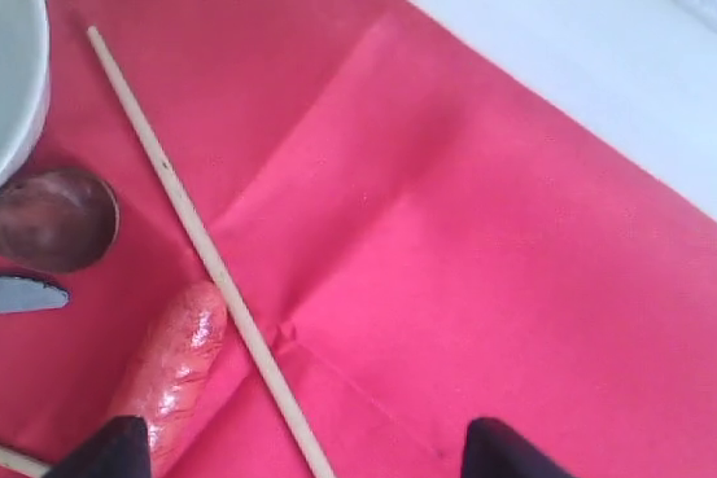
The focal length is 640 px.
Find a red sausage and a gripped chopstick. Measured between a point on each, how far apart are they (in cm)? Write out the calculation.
Red sausage: at (166, 375), depth ~ 22.6 cm
Gripped chopstick: at (289, 408), depth ~ 24.4 cm
Difference in the image plane ~ 4.6 cm
Depth difference = 24.4 - 22.6 = 1.8 cm
Total distance = sqrt(difference in the image plane**2 + depth difference**2) = sqrt(4.6**2 + 1.8**2) = 4.9 cm
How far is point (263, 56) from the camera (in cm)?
25.0
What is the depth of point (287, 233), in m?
0.249
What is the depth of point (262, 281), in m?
0.249
